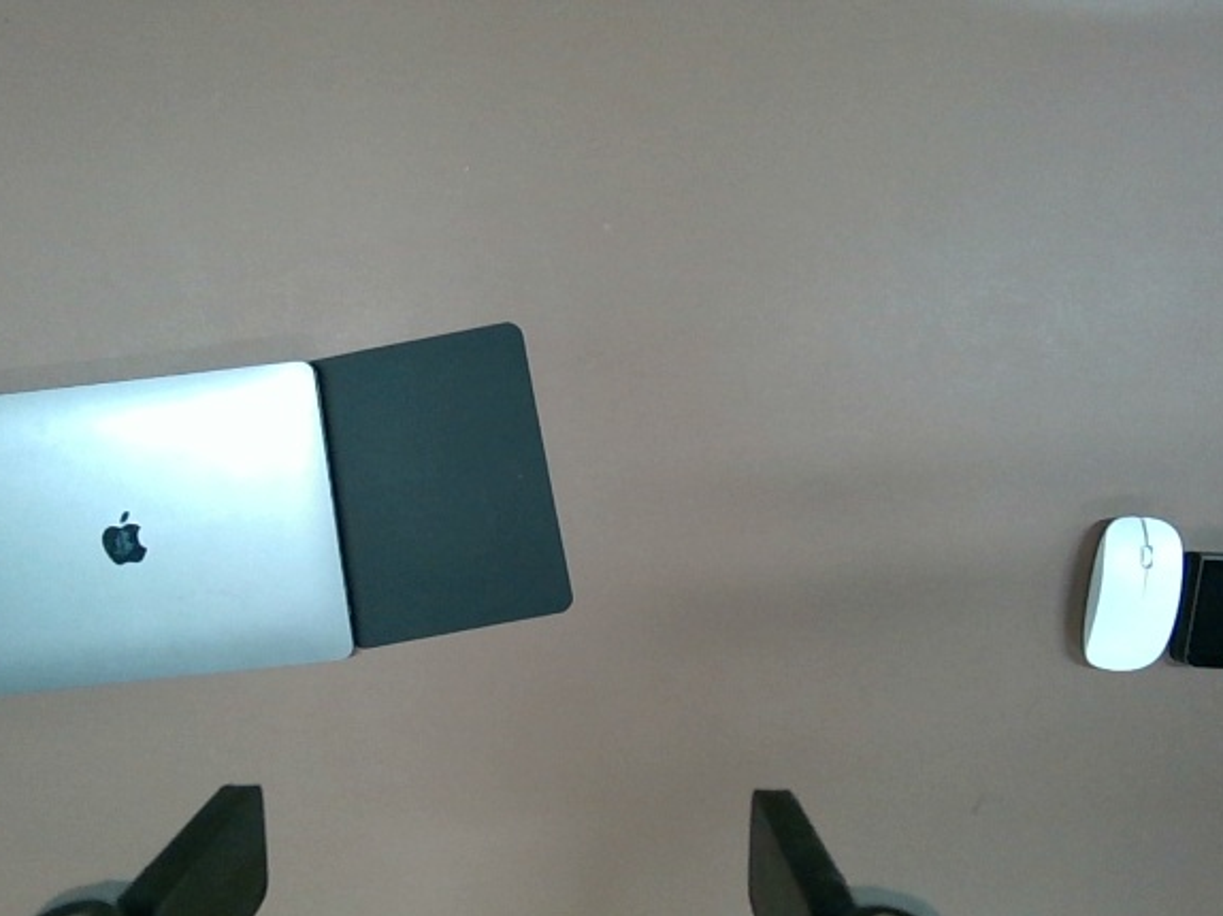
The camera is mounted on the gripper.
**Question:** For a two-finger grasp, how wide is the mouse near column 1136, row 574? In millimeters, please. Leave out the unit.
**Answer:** 63

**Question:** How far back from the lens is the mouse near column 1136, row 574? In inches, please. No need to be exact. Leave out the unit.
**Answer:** 23

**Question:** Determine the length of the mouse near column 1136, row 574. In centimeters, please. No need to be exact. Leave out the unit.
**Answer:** 11

